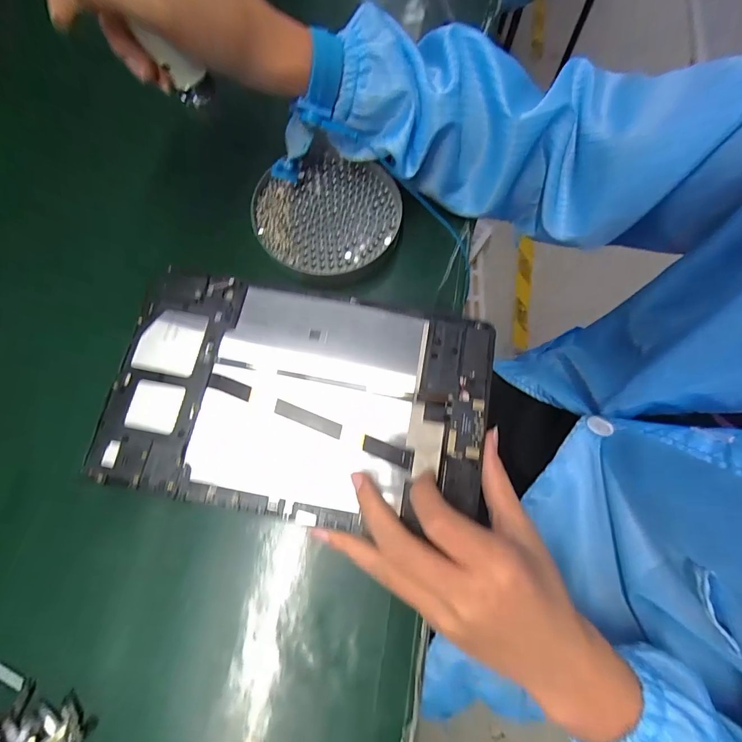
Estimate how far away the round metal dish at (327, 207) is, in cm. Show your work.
Edge pixels: (250, 207), (402, 207)
Physical span ~ 12.1 cm
Apparent span = 402 - 250 = 152 px
Focal length ~ 400 px
Depth = focal length * physical span / apparent span = 400 * 12.1 / 152 = 31.8 cm
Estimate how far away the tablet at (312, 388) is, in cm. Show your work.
Edge pixels: (115, 377), (483, 440)
Physical span ~ 24.8 cm
Apparent span = sqrt((483 - 115)**2 + (440 - 377)**2) = 373 px
Depth = focal length * physical span / apparent span = 400 * 24.8 / 373 = 26.6 cm
